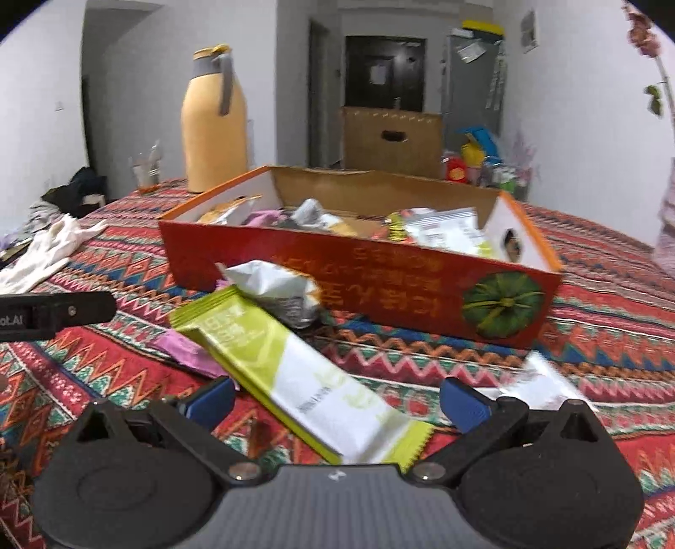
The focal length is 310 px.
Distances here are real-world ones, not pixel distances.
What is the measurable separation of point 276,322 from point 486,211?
323 mm

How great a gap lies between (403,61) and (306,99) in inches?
74.50

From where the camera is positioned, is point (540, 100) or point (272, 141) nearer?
point (540, 100)

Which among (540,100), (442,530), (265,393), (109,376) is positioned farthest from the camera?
(540,100)

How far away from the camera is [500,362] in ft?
0.672

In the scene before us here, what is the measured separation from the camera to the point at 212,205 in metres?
0.305

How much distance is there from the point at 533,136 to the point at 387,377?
6.905 feet

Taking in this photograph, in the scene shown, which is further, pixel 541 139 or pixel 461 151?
pixel 461 151

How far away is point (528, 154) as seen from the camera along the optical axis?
1.619 m

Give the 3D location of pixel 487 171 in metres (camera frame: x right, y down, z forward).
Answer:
(1.004, -0.898, 1.810)

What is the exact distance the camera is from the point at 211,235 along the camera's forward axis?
228 millimetres

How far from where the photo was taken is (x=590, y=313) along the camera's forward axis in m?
0.253

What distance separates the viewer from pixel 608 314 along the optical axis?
0.823 ft

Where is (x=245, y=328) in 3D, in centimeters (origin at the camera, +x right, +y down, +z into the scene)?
(-5.4, 1.4, 17.7)

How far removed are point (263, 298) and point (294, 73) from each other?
3.254 metres

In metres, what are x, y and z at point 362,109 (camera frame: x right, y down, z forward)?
(0.088, -0.728, 1.009)

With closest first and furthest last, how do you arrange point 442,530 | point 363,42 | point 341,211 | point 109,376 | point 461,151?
1. point 442,530
2. point 109,376
3. point 341,211
4. point 461,151
5. point 363,42

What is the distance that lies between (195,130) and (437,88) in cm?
451.7

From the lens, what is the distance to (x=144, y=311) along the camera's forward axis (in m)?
0.246

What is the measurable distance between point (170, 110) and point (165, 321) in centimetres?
341.0

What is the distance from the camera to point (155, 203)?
0.530m

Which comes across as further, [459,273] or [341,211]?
[341,211]

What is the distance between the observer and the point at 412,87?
3703 millimetres
